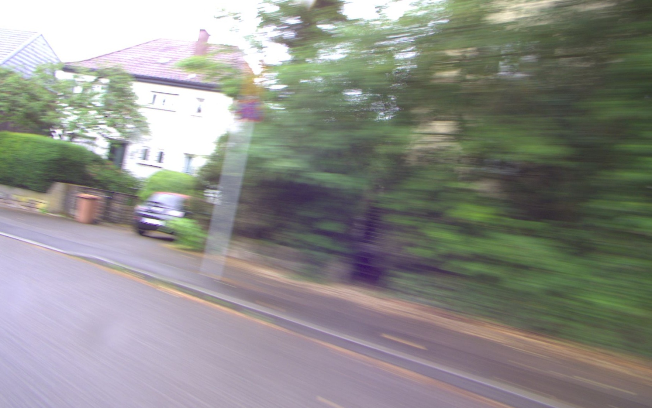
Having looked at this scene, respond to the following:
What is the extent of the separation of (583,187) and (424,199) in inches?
110

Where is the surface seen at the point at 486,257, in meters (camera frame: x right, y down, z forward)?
(3.00, 0.97, 6.85)

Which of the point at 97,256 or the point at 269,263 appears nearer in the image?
the point at 97,256

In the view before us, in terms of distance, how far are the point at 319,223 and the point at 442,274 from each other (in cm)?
272

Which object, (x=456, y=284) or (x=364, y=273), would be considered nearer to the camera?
(x=456, y=284)

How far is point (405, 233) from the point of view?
669 centimetres

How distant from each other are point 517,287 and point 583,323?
100 cm

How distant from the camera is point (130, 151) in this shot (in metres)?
18.7

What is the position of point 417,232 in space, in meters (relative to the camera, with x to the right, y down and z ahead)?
(1.66, 0.49, 6.60)

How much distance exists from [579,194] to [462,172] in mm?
2311

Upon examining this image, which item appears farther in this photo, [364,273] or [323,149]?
[364,273]

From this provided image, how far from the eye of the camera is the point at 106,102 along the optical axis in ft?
56.3

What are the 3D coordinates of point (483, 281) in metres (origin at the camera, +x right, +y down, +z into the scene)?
(2.76, 1.31, 6.42)

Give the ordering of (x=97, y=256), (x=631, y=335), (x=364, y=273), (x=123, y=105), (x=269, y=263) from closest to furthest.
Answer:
(x=631, y=335) → (x=97, y=256) → (x=269, y=263) → (x=364, y=273) → (x=123, y=105)

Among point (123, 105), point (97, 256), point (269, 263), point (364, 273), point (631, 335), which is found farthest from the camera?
point (123, 105)

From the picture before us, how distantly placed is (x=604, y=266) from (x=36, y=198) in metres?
16.2

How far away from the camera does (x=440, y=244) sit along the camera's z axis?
7.04 meters

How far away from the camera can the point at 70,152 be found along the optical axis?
12121 mm

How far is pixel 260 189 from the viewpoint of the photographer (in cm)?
831

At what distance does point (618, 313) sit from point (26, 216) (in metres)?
15.0

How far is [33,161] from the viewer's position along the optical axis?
473 inches

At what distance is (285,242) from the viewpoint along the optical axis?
322 inches

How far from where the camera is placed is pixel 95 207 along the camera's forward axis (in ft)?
38.9
